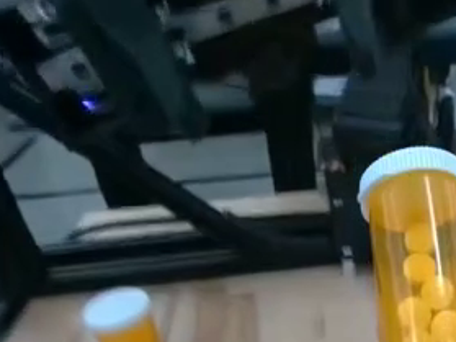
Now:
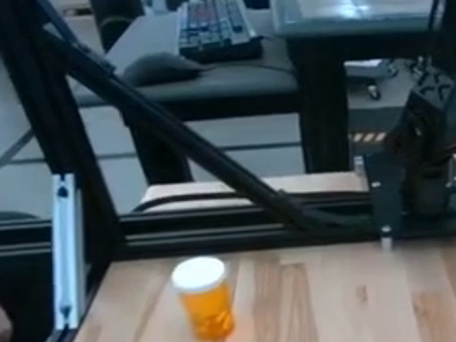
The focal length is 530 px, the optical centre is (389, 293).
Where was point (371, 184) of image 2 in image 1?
[333, 202]
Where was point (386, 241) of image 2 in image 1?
[348, 265]
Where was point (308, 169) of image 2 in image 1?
[272, 193]
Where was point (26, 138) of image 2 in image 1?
out of view
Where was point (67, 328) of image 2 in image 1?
out of view
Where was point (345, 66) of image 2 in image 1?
[307, 81]
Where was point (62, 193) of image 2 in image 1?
out of view
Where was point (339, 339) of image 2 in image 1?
out of view
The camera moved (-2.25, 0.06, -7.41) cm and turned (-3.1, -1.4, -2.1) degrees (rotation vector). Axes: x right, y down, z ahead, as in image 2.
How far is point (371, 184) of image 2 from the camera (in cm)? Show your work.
Match in image 1: (333, 202)
Lens distortion: small
With the camera's turn undone = (333, 202) rotated by (3.1, 1.4, 2.1) degrees = (349, 171)
Disparity in x = 349 - 371 = -22 px
Pixels from centre = 349 - 389 = -40 px
Depth = (focal length · move right - pixels from centre · move ahead) / disparity = (530 · (-2.25) - (-40) · (-7.41)) / (-22) = (-1192.5 - 296.4) / (-22) = -1488.9 / (-22) = 67.7 cm
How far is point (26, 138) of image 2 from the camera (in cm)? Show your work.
Match in image 1: out of view, so can't triangulate
Estimated depth ≈ 303.4 cm
